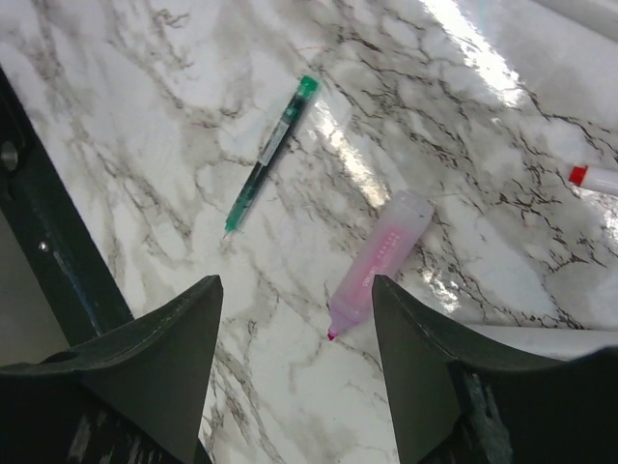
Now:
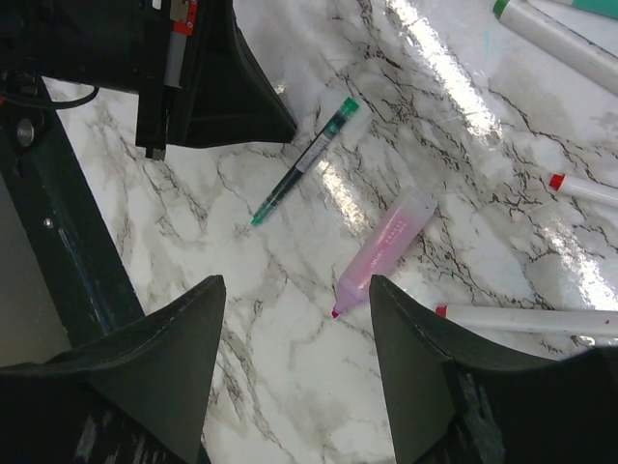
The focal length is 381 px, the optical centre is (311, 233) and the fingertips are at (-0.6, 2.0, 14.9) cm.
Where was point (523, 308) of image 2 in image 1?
[545, 327]
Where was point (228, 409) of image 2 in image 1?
[234, 432]
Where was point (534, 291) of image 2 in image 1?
[557, 306]
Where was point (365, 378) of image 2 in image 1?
[370, 403]
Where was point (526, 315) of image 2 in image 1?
[549, 335]
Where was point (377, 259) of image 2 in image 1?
[369, 277]
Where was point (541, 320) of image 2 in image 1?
[567, 341]
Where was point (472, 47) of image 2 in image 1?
[463, 16]
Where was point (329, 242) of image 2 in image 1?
[319, 256]
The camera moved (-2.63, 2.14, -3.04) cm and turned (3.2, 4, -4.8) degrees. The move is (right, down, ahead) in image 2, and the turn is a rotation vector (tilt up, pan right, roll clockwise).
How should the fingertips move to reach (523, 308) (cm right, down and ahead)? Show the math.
In image 1: (545, 327)
Lens distortion: small
Without the rotation = (545, 327) rotated by (-3.2, -4, 4.8) degrees = (504, 364)
Shift in y = 364 - 308 = 56 px
Pixels from centre = 364 - 233 = 131 px
Depth = (focal length * move down - pixels from centre * move ahead) / shift = (381 * 2.14 - 131 * (-3.04)) / 56 = (815.34 - (-398.24)) / 56 = 1213.58 / 56 = 21.7 cm
Right of the camera ≈ 12.3 cm
Down from the camera ≈ 4.3 cm
From the fingertips = (right, down, depth) - fingertips = (12.3, 4.3, 21.7) - (-0.6, 2.0, 14.9) = (12.9, 2.3, 6.8) cm
Is that point where the fingertips would close? no
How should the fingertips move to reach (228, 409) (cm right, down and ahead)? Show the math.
In image 1: (234, 432)
Lens distortion: small
Without the rotation = (234, 432) rotated by (-3.2, -4, 4.8) degrees = (185, 455)
Shift in y = 455 - 409 = 46 px
Pixels from centre = 455 - 233 = 222 px
Depth = (focal length * move down - pixels from centre * move ahead) / shift = (381 * 2.14 - 222 * (-3.04)) / 46 = (815.34 - (-674.88)) / 46 = 1490.22 / 46 = 32.4 cm
Right of the camera ≈ -7.2 cm
Down from the camera ≈ 15.1 cm
From the fingertips = (right, down, depth) - fingertips = (-7.2, 15.1, 32.4) - (-0.6, 2.0, 14.9) = (-6.6, 13.1, 17.5) cm
Is that point where the fingertips would close? no
